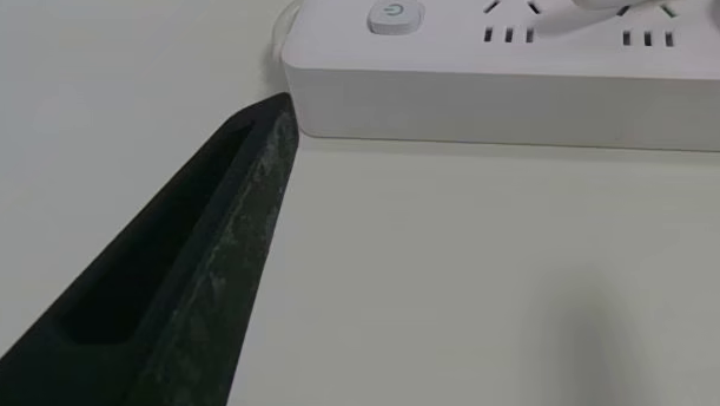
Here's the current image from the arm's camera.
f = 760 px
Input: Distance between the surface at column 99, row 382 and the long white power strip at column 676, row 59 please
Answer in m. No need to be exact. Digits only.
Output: 0.18
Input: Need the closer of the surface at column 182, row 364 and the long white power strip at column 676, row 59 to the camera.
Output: surface at column 182, row 364
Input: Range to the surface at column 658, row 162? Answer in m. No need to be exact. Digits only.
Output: 0.22
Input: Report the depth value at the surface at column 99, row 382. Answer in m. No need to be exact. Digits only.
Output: 0.08
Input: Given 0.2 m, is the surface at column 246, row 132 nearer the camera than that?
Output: yes
